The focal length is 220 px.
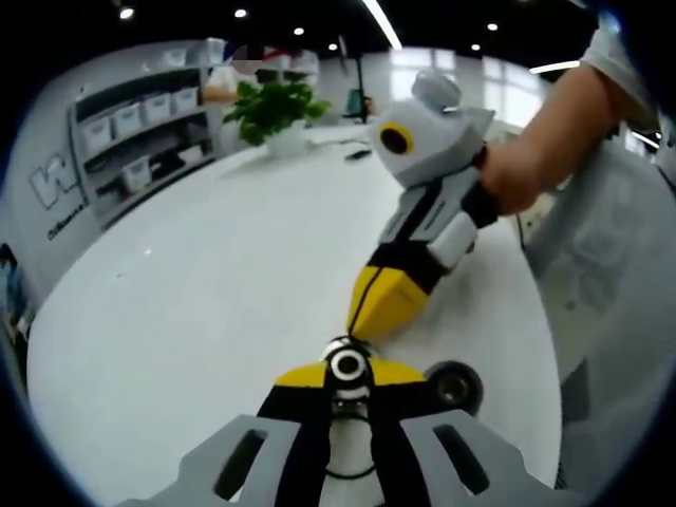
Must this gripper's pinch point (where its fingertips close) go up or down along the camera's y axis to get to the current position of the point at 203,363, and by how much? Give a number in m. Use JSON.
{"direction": "down", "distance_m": 0.024}

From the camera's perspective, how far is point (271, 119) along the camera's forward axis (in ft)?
1.88

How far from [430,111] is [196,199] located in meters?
0.57

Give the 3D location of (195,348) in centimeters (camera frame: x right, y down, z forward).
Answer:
(-12.6, 7.5, 15.1)

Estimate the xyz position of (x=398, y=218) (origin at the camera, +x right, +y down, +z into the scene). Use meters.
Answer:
(0.043, -0.033, 0.171)

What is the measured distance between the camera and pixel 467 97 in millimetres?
2916

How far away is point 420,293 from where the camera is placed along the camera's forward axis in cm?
12.0

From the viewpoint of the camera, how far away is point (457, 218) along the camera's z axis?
0.11 metres

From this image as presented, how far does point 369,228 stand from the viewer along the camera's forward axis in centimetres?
27.1

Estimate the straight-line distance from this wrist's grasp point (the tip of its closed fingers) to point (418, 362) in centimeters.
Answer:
5.2

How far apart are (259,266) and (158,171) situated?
224.9cm

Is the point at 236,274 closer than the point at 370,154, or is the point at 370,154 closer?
the point at 236,274

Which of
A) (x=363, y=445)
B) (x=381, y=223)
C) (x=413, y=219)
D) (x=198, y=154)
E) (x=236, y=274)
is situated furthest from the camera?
(x=198, y=154)

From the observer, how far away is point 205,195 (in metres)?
0.49

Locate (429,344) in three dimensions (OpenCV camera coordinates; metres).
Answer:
(0.061, 0.061, 0.144)

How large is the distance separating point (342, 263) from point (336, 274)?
0.053ft

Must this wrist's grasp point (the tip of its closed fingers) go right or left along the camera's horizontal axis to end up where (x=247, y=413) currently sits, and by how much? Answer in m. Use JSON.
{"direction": "left", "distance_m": 0.066}

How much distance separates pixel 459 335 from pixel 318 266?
0.14 meters

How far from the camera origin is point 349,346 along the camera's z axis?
0.13 metres

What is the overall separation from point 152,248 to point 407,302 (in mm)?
432

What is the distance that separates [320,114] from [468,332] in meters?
0.73

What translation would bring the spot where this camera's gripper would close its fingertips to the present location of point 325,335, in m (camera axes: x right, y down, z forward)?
(-0.017, -0.003, 0.044)

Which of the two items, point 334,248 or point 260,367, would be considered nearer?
point 260,367

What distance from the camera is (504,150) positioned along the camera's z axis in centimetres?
13.1

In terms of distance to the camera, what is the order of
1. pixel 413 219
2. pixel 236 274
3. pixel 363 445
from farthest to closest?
pixel 236 274
pixel 413 219
pixel 363 445

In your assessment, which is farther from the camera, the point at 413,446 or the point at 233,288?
the point at 233,288

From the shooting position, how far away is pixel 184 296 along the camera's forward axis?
202 millimetres
